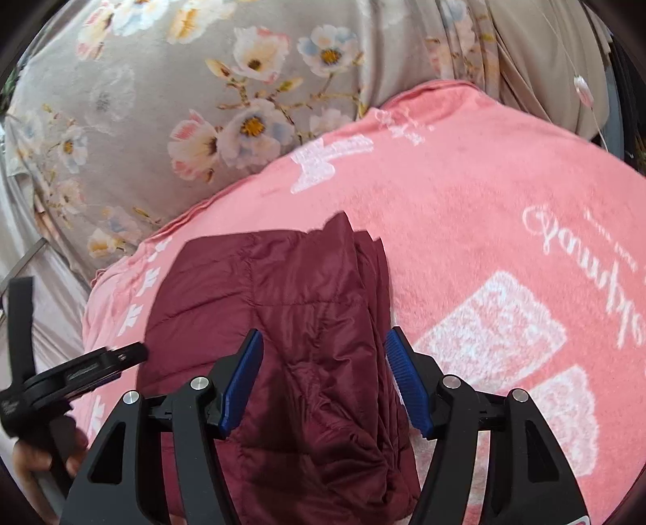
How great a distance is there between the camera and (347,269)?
0.17 m

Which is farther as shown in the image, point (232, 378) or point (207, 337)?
point (207, 337)

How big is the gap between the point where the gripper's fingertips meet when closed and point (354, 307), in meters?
0.03

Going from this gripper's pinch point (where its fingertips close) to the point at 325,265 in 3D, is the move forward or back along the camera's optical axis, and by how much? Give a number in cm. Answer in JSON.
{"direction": "forward", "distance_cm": 4.9}

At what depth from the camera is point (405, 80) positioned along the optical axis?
52.2cm

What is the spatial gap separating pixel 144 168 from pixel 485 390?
84.2 centimetres

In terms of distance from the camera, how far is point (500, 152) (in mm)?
289

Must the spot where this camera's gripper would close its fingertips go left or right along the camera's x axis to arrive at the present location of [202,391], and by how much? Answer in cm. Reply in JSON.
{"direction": "left", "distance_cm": 4.0}

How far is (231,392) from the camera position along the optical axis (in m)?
0.07

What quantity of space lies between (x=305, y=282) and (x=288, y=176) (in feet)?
1.57

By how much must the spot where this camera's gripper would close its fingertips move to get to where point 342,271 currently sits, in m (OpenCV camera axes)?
(0.011, -0.036, 0.041)

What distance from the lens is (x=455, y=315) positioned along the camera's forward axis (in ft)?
0.57

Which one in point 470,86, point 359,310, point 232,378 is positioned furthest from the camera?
point 470,86

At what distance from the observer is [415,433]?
0.13 m

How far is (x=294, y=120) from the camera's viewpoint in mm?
615

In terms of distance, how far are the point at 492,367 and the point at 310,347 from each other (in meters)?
0.12

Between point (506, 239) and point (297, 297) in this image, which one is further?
point (506, 239)

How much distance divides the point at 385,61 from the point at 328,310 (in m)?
0.70

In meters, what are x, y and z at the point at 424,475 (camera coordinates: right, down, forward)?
(0.061, 0.125, 0.105)

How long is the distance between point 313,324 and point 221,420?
0.10 metres

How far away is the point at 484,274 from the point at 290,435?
19.1 centimetres

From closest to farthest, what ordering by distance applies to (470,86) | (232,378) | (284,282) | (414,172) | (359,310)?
1. (232,378)
2. (359,310)
3. (284,282)
4. (414,172)
5. (470,86)

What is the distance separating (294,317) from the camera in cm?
16.0

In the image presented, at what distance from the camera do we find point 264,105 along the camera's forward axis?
55.0 centimetres

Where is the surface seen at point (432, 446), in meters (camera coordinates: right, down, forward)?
(0.067, 0.110, 0.117)

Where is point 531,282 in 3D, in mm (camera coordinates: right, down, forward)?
(169, 9, 152)

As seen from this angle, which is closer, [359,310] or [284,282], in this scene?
[359,310]
